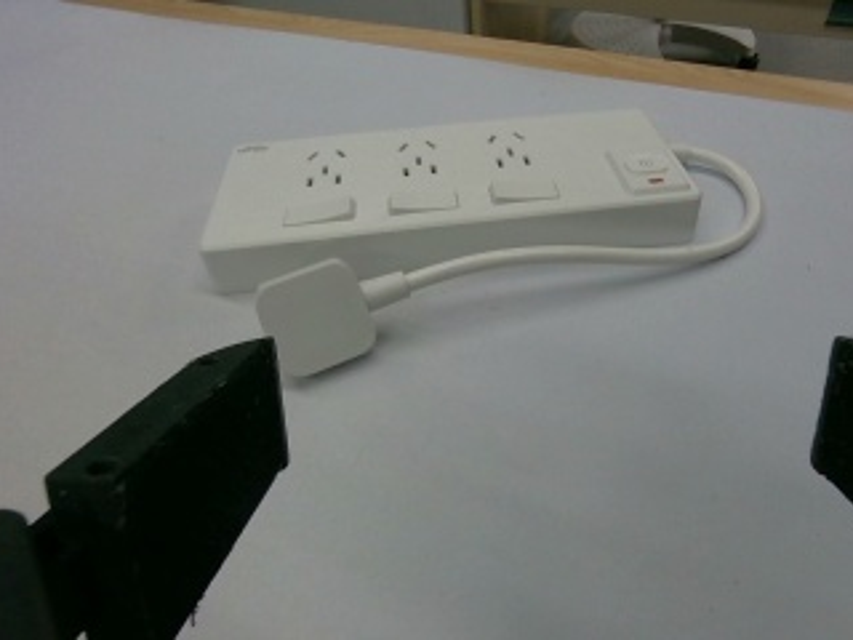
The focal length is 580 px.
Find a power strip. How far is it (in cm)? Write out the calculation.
Location: (390, 201)
Endpoints: (209, 221), (683, 170)
Apparent size = sqrt((683 - 209)^2 + (221 - 170)^2) = 477 px
Actual size: about 20.7 cm
Depth = focal length * actual size / apparent size = 580 * 20.7 / 477 = 25.2 cm
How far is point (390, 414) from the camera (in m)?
0.201
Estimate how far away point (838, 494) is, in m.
0.176
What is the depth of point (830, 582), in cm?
15.8
